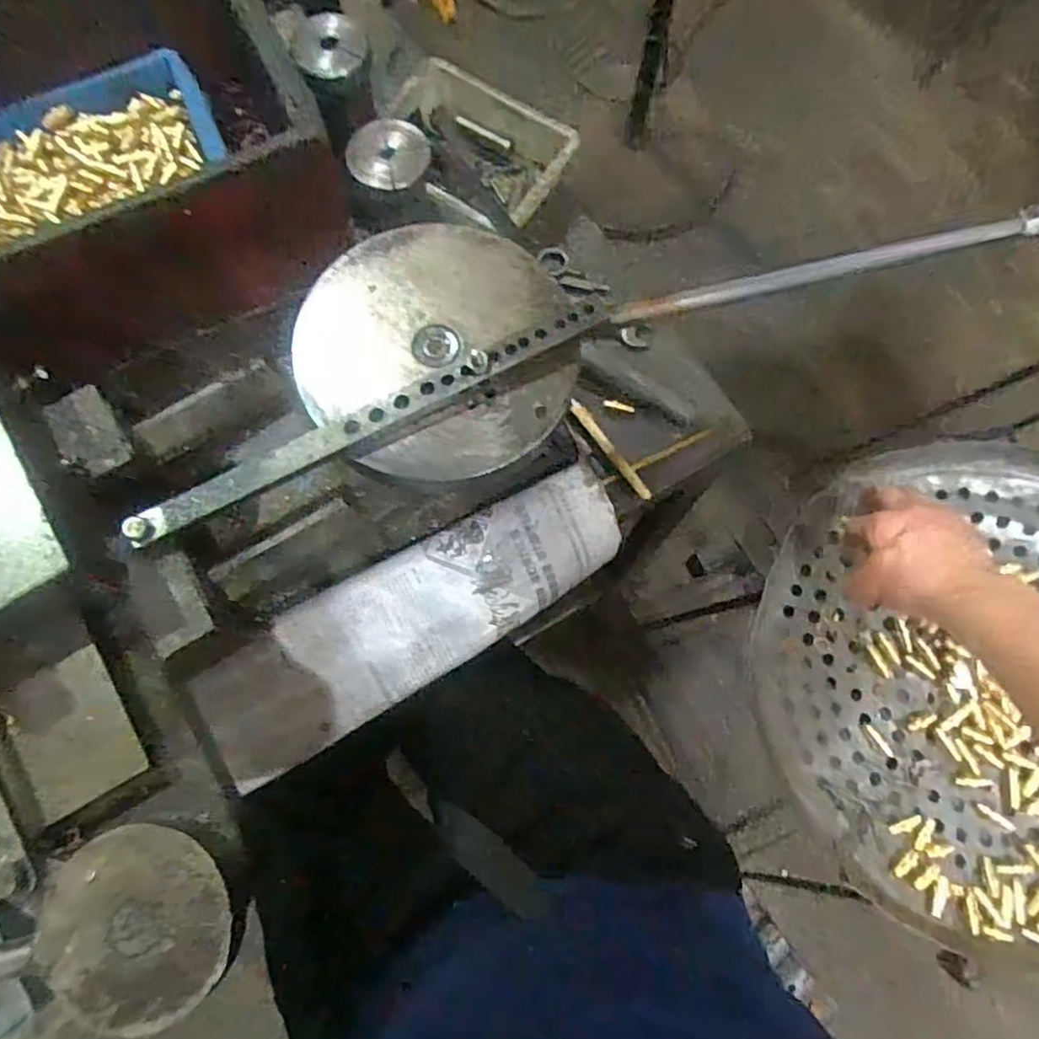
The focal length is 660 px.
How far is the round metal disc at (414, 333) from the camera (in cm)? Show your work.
Opposite edges: (290, 354), (577, 354)
Real size ~ 19.4 cm
Size in pixels = 577 - 290 = 287 px
Depth = focal length * real size / size in pixels = 660 * 19.4 / 287 = 44.6 cm
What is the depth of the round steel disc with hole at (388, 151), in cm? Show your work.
Opposite edges: (344, 155), (432, 155)
Real size ~ 7.1 cm
Size in pixels = 432 - 344 = 88 px
Depth = focal length * real size / size in pixels = 660 * 7.1 / 88 = 53.2 cm
